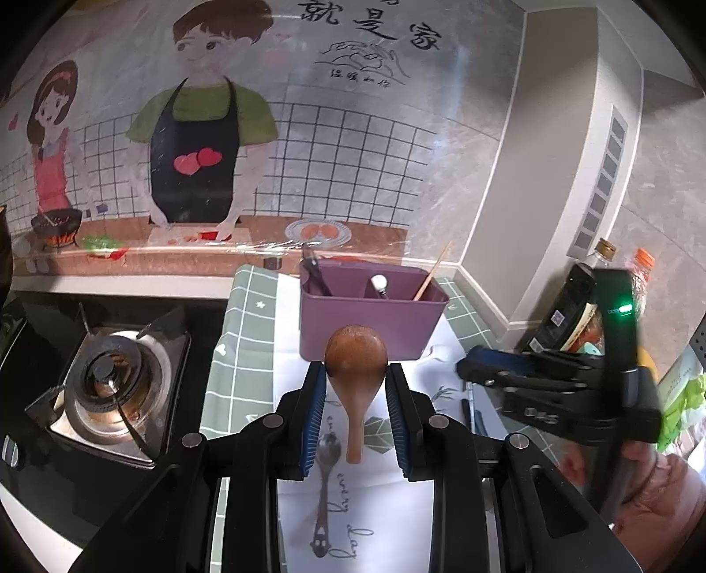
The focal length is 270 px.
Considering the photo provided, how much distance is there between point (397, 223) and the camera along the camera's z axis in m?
0.492

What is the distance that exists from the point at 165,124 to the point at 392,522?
0.612m

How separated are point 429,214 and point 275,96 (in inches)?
13.80

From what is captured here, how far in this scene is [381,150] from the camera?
40.2 centimetres

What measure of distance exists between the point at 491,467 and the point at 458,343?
40.0 centimetres

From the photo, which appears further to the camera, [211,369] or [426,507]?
[211,369]

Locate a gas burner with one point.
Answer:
(110, 387)

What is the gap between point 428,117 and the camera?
0.375 m

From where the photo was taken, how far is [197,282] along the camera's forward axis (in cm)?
43.5

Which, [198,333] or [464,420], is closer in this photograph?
[464,420]

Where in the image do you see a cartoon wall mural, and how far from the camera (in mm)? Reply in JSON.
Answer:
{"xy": [198, 132], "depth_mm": 317}

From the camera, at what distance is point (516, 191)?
1.316 feet

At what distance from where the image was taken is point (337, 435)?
0.905 feet

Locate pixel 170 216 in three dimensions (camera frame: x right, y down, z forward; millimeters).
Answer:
(-327, -145, 385)

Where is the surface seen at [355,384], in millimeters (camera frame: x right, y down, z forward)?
(1, 40, 121)

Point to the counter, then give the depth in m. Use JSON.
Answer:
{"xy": [133, 286], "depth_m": 0.386}

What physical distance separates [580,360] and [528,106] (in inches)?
17.68

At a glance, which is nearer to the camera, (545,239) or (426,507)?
(426,507)

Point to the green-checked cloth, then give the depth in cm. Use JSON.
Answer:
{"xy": [241, 353], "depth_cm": 33.1}

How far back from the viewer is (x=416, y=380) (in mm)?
363

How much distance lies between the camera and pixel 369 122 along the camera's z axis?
36.8cm
